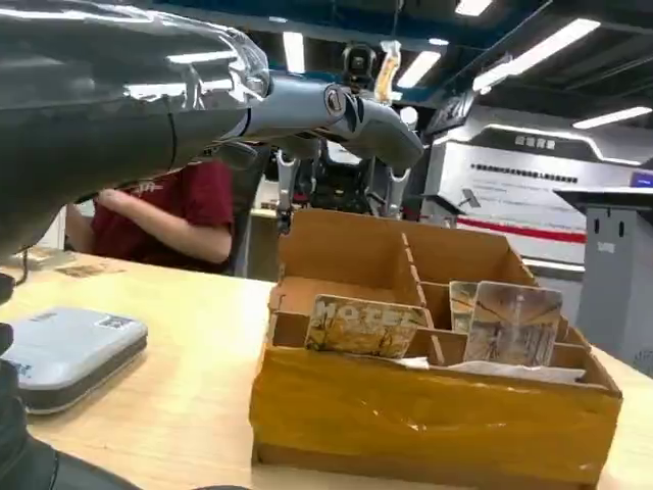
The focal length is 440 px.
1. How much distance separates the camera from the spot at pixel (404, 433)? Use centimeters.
Roughly 24.5 centimeters.
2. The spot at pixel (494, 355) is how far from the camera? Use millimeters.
Close to 273 millimeters.
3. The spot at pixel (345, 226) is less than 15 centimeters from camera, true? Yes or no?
No.
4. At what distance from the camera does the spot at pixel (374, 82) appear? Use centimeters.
Close to 214.5 centimeters.
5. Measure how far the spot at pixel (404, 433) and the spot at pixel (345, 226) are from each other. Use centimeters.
Somewhere around 18.1 centimeters.
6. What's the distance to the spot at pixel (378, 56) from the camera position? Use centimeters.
About 213.6 centimeters.
